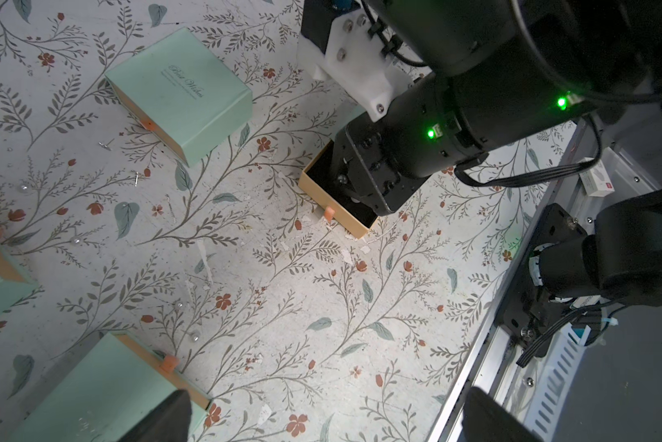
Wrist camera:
Compute the lateral displacement of the box at (190, 101) from the center of the fingertips. Answer: Something like 0.12 m left.
What's the tool-frame vertical offset between the gripper's line and the box at (190, 101)? Answer: Should be 0.08 m up.
What's the remaining forward stroke to the box at (190, 101)? Answer: About 0.22 m.
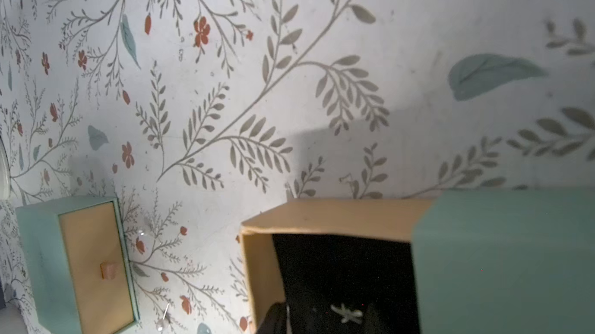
Compute the lateral displacement of the box at (69, 229) from the center of the fingertips. Answer: Something like 0.17 m left.
What's the remaining forward stroke to the box at (69, 229)? Answer: About 0.09 m.
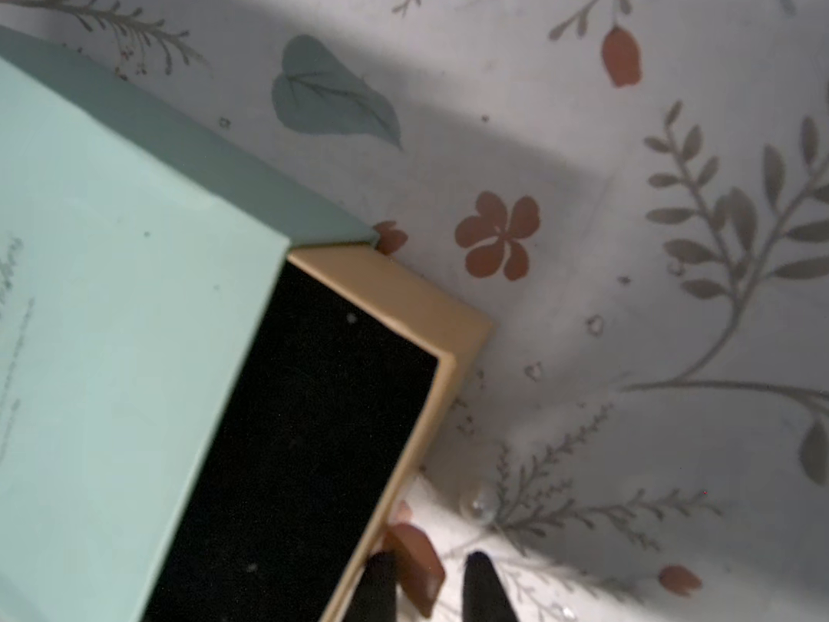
Compute the lateral displacement of the box at (136, 378) from the center of the fingertips. Answer: Something like 0.05 m left.
What's the remaining forward stroke to the box at (136, 378)? Answer: About 0.01 m.
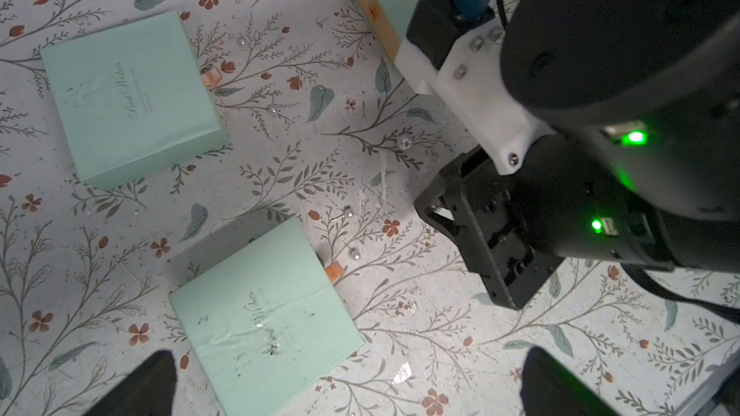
Compute the lateral displacement of the box at (132, 100) from the center of the fingertips. Answer: Something like 0.14 m left.
What's the remaining forward stroke to the box at (132, 100)? Answer: About 0.17 m.
